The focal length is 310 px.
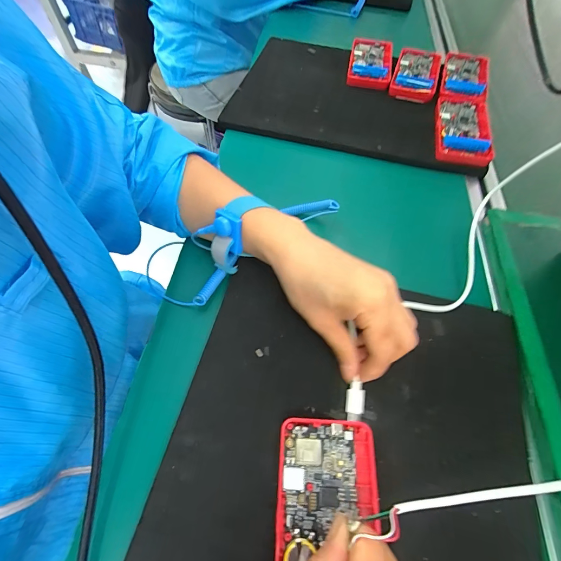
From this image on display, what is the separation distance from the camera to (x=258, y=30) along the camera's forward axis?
722mm

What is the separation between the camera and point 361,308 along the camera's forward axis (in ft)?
0.659

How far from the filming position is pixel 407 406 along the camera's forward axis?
23.5cm

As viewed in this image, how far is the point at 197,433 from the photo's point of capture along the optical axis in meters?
0.221

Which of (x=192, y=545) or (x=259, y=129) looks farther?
(x=259, y=129)

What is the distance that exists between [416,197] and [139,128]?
0.326 metres

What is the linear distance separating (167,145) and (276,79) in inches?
9.71

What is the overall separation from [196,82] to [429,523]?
0.902 m

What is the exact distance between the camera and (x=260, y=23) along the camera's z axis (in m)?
0.696

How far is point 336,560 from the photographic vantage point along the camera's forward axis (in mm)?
144

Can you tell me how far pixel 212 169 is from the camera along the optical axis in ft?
0.953

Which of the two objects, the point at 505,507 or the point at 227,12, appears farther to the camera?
the point at 227,12

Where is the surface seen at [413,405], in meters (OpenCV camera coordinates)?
(0.101, 0.094, 0.235)

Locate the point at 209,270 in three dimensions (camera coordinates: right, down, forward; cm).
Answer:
(-6.8, -1.0, 30.0)

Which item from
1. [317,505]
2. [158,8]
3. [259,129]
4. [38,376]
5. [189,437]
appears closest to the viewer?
[38,376]

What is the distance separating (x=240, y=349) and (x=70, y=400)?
11.7 cm

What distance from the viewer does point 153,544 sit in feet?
0.622

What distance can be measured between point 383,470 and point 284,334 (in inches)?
4.68

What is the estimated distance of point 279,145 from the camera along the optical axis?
40.5cm

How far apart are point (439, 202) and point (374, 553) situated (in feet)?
1.220

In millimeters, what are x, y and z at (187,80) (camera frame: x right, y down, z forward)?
(-227, -487, 758)

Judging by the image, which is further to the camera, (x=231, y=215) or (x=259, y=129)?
(x=259, y=129)

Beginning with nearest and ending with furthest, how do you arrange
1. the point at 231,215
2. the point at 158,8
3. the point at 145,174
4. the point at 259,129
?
the point at 231,215 → the point at 145,174 → the point at 259,129 → the point at 158,8
